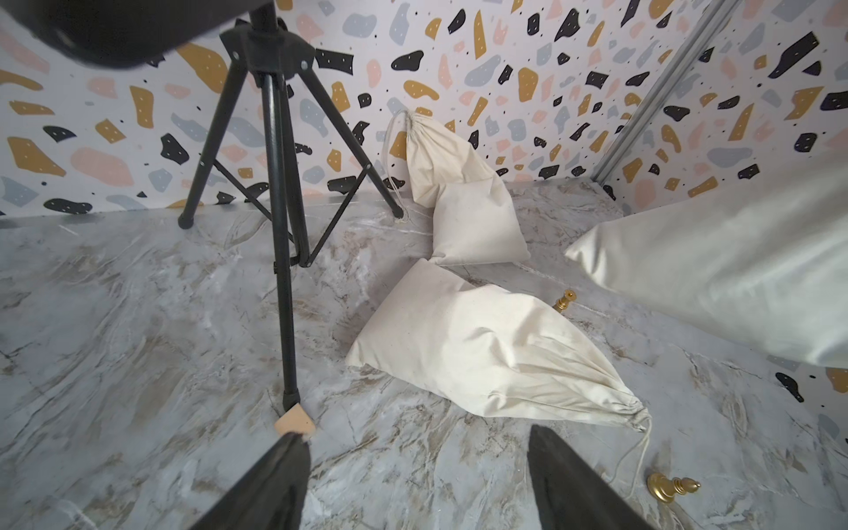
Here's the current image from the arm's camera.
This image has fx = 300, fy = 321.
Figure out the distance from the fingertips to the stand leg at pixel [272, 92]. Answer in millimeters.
243 millimeters
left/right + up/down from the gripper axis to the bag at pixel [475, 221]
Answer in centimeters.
8.5 centimeters right and 4.7 centimeters down
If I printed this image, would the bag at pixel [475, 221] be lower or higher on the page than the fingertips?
higher
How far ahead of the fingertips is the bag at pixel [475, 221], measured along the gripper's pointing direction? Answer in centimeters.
37.0 centimeters
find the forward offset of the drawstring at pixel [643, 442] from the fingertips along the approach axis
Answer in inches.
7.6 inches
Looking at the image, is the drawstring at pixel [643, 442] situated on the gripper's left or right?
right
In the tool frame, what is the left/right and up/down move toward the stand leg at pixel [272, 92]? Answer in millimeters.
109 millimeters left and 102 millimeters up
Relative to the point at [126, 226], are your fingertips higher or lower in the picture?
lower
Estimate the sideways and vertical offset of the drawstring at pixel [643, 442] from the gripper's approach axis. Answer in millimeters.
297 millimeters right and 273 millimeters down
